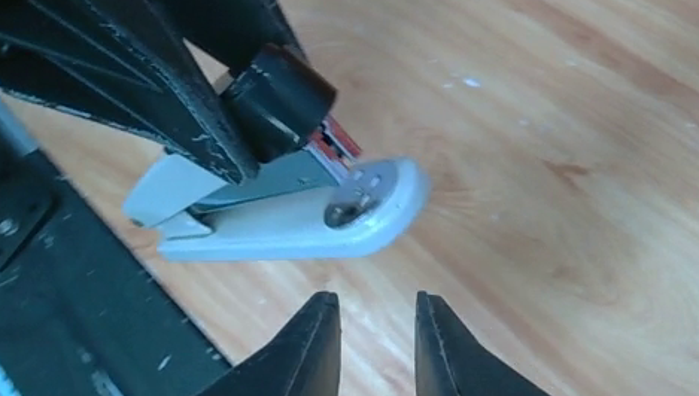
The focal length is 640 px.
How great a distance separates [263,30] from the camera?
18.4 centimetres

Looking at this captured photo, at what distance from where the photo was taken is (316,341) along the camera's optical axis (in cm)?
11.3

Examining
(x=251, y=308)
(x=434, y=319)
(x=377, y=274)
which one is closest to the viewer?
(x=434, y=319)

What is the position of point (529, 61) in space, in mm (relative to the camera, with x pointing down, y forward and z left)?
(-74, 349, -99)

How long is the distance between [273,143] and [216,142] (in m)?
0.015

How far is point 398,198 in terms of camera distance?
19.2 centimetres

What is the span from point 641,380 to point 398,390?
0.395 ft

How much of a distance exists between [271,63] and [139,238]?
0.275 metres

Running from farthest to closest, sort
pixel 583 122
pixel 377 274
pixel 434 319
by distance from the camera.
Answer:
pixel 377 274 > pixel 583 122 > pixel 434 319

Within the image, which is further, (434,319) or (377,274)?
(377,274)

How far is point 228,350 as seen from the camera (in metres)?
0.374

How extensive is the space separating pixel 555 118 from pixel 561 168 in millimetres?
28

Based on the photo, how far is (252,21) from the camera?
18.3 cm

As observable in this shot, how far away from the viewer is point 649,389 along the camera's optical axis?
290 millimetres

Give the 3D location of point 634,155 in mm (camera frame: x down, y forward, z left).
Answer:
(-21, 318, -144)

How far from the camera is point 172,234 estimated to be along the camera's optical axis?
0.282 metres

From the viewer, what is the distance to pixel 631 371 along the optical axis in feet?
0.967

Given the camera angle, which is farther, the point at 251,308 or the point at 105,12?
the point at 251,308

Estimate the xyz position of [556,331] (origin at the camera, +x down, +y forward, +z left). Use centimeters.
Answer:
(6.6, 31.1, -10.3)

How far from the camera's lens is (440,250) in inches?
13.48

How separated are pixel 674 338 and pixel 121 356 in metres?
0.313

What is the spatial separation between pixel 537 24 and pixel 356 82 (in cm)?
10.8
